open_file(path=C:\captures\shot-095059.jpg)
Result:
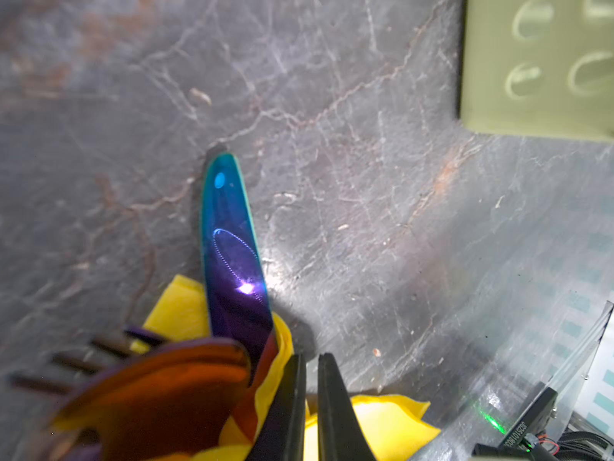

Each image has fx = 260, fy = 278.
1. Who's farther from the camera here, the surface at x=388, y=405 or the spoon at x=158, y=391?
surface at x=388, y=405
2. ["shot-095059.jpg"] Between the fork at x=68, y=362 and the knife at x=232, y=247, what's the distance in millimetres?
44
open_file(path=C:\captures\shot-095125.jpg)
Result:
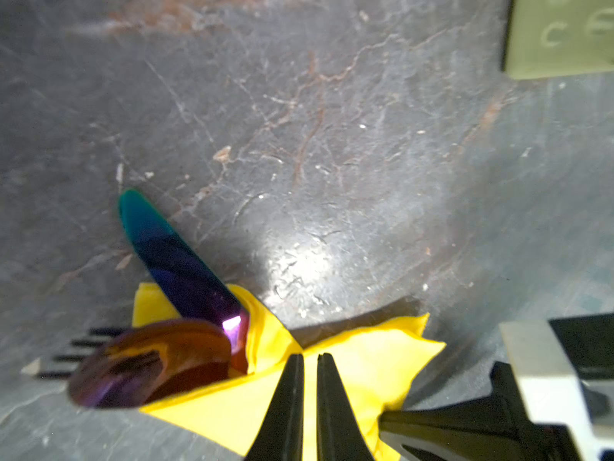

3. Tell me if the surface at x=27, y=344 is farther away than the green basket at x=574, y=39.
no
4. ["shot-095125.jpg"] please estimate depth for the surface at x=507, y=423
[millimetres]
156
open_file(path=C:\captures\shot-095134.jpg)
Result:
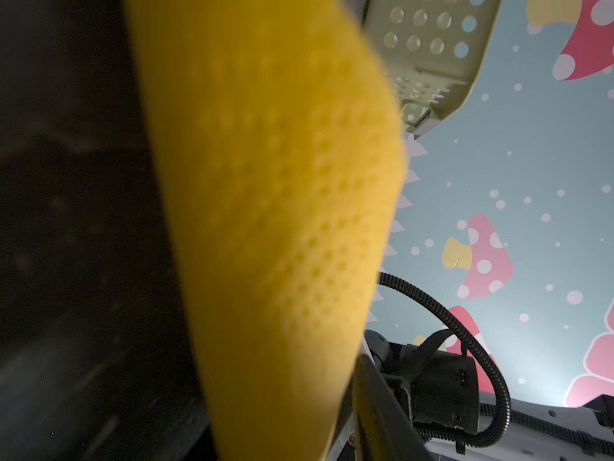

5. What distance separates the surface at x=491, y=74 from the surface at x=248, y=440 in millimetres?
744
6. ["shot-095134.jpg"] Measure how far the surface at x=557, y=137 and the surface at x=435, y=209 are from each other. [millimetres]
281
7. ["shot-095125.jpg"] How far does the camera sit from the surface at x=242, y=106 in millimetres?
89
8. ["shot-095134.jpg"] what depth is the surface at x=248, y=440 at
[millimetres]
62
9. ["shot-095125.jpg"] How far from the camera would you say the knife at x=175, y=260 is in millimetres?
92
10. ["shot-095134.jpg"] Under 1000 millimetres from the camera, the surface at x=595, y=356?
yes
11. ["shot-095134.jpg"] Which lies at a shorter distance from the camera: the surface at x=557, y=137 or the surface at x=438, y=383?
surface at x=438, y=383
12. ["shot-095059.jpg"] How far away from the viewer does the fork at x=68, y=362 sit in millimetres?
62
